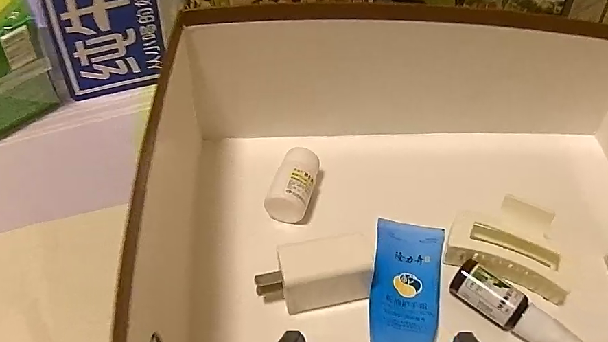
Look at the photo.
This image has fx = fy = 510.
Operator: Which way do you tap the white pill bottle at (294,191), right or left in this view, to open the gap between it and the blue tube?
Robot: left
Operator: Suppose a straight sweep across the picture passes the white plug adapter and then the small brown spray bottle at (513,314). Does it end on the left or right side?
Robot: right
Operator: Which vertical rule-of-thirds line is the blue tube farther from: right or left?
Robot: left
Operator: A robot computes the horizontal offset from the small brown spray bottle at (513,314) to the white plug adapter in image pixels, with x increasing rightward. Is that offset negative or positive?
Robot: negative
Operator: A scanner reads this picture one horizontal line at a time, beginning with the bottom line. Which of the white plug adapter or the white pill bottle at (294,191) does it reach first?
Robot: the white plug adapter
